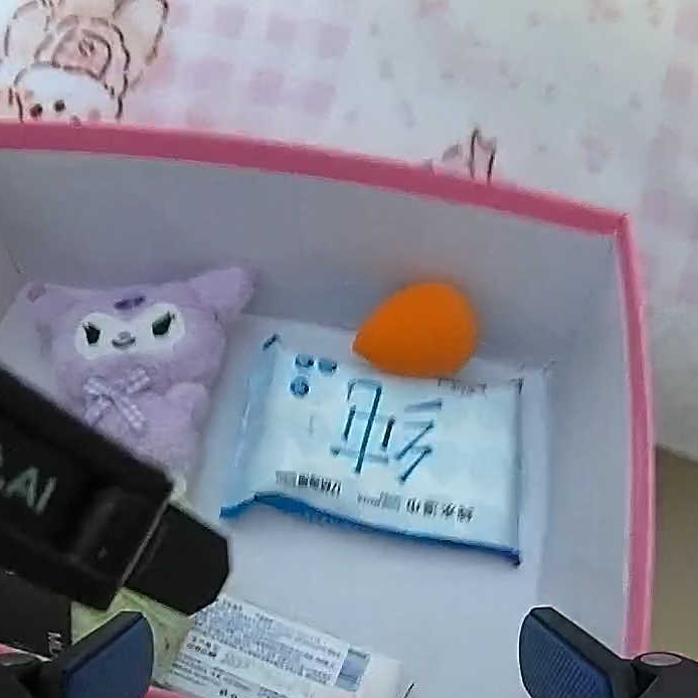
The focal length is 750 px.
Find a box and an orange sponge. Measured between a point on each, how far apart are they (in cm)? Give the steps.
Box: at (13, 205), depth ~ 31.2 cm
Orange sponge: at (426, 328), depth ~ 29.9 cm
Offset across the image ~ 19.8 cm
Depth offset = 31.2 - 29.9 = 1.3 cm
Distance = sqrt(offset across the image**2 + depth offset**2) = sqrt(19.8**2 + 1.3**2) = 19.8 cm
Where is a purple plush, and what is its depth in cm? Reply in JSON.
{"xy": [136, 355], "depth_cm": 29.9}
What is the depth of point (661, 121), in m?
0.285
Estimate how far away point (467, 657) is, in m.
0.284
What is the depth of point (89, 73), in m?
0.323
